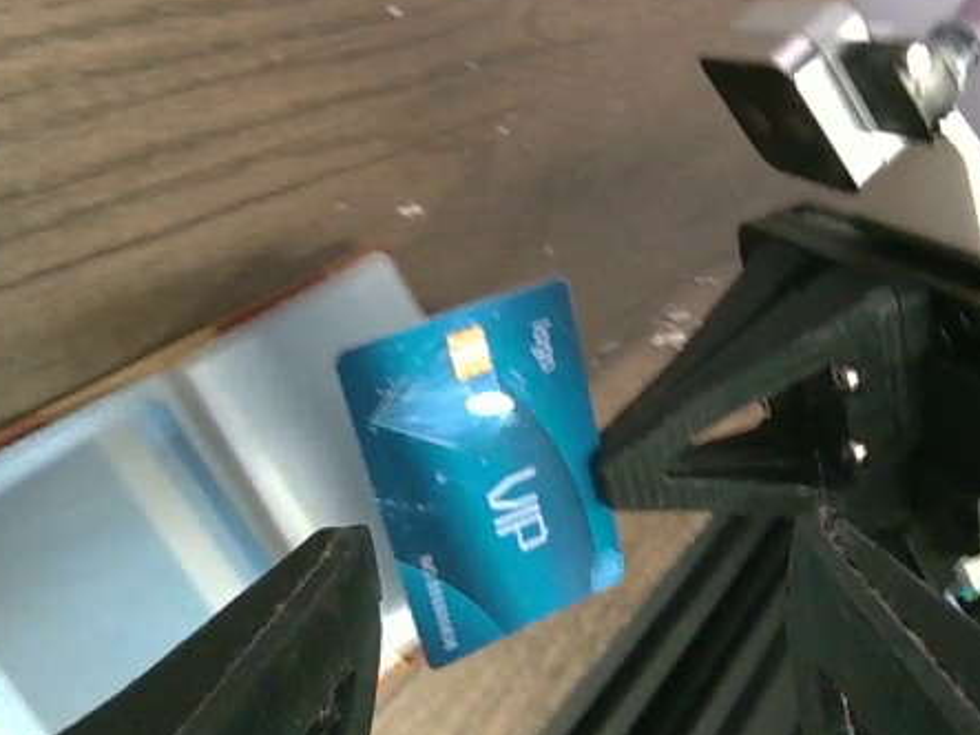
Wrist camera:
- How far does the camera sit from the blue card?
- roughly 18.6 centimetres
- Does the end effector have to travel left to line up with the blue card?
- yes
